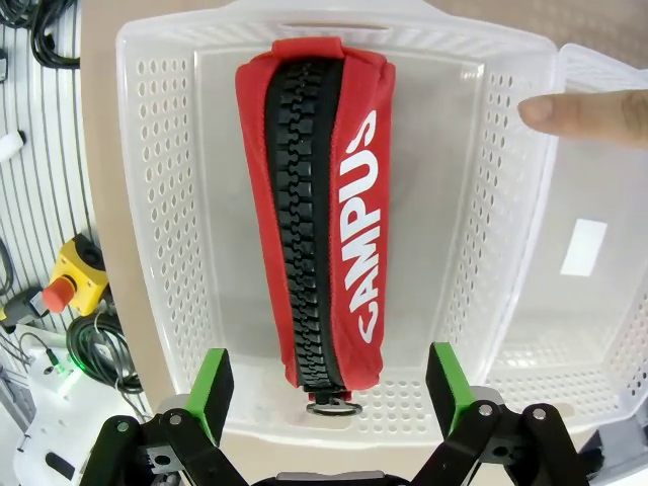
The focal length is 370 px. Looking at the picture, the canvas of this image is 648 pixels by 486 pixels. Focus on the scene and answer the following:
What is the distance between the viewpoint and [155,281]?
20.2 centimetres

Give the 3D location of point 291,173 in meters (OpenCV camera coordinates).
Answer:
(-0.013, -0.029, 0.139)

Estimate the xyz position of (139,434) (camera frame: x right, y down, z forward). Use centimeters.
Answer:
(-5.3, 5.3, 8.6)

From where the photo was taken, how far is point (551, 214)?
0.784 ft

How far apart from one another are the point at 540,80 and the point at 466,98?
6.8cm

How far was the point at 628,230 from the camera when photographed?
23.7cm

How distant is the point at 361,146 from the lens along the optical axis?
0.629ft

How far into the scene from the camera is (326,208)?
0.144 metres

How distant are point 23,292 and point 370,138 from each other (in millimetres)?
593

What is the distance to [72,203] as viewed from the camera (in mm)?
410

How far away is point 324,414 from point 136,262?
198 millimetres

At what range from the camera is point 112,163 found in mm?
245

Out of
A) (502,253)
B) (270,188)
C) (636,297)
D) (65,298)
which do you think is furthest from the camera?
(65,298)

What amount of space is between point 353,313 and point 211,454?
155 millimetres

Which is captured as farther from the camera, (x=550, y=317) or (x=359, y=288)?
(x=550, y=317)

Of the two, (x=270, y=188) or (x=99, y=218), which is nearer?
(x=270, y=188)

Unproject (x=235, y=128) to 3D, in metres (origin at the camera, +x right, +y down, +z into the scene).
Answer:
(-0.059, -0.079, 0.228)

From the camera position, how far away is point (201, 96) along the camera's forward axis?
0.721 ft

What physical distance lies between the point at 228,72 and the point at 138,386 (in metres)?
0.507

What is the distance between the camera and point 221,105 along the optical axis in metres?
0.222

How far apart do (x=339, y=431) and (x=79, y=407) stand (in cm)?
46.9

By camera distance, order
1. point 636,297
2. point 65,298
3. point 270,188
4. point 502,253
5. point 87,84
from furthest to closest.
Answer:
point 65,298
point 636,297
point 87,84
point 502,253
point 270,188
